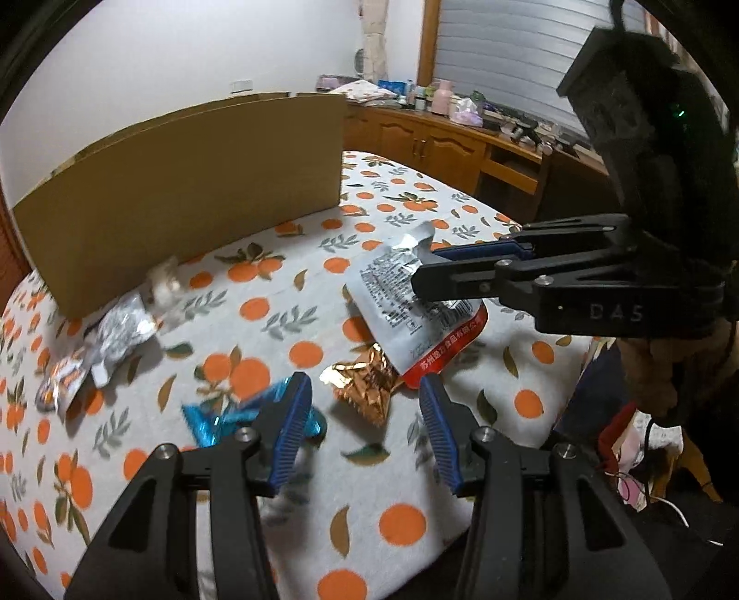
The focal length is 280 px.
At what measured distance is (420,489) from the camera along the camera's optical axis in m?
0.11

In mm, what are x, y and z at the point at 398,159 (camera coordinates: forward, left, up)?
(1525, -185, 873)

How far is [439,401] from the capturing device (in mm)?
95

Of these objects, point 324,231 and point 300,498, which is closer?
point 300,498

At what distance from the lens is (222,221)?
0.701 feet

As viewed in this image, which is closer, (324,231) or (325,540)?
(325,540)

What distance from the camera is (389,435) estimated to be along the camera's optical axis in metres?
0.13

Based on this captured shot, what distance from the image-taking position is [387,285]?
0.15 m

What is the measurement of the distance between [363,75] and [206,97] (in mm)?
1151

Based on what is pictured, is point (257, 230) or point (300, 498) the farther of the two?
point (257, 230)

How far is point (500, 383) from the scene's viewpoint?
0.503ft

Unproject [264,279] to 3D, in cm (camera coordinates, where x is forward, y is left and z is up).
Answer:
(20.2, 7.7, 2.1)

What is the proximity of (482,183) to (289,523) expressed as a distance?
1.47m

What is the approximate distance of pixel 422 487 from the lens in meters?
0.11

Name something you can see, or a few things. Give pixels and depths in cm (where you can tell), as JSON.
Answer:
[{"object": "box", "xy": [185, 194], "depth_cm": 17.4}, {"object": "blue wrapper", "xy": [216, 419]}, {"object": "gold wrapper", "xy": [365, 383], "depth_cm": 12.9}, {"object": "pouch", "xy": [402, 305], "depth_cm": 14.8}, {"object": "wooden cabinet", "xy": [444, 143], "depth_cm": 123.4}]

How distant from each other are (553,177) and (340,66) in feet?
6.95

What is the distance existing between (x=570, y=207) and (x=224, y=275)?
2.896 ft

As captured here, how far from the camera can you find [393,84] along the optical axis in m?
1.54
